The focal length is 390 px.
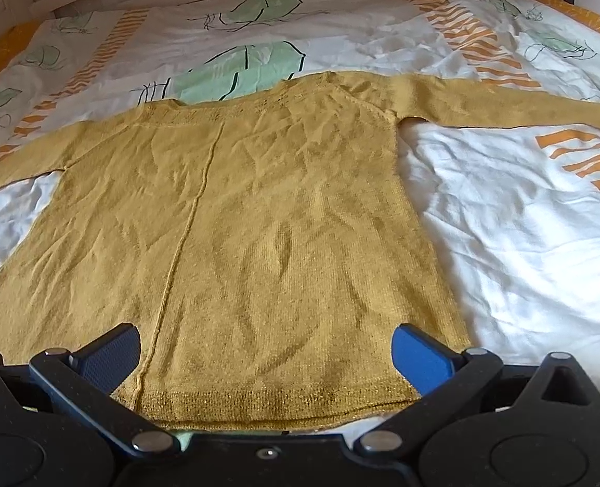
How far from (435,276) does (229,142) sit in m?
0.274

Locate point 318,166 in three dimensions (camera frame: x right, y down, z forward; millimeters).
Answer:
(17, -69, 344)

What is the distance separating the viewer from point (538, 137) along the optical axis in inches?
14.24

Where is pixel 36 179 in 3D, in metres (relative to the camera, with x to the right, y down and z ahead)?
(-0.358, -0.088, 0.437)

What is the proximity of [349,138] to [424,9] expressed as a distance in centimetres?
63.5

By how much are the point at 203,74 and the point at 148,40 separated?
430 mm

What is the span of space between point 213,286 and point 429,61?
1.687 ft

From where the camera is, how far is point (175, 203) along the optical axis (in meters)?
0.317

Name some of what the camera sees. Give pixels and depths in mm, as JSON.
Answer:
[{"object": "white duvet", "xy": [524, 261], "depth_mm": 244}]

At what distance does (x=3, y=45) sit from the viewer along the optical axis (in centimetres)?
85.2

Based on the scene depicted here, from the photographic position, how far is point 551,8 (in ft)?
2.536

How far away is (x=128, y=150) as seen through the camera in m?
0.439

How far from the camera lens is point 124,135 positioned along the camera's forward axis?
47.4 centimetres

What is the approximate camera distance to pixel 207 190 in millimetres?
321

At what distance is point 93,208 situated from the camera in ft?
1.114

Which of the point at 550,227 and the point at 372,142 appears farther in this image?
the point at 372,142

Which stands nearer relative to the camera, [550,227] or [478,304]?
[478,304]

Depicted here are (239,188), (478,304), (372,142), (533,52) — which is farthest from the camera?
(533,52)
